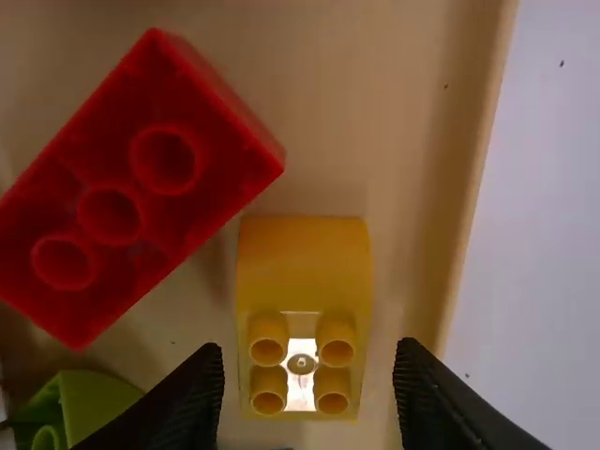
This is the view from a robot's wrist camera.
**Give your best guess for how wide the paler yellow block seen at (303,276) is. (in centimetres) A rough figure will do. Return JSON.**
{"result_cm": 3}

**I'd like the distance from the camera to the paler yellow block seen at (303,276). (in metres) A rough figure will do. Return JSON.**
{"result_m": 0.08}

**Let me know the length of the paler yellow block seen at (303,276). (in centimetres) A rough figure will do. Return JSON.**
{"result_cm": 5}

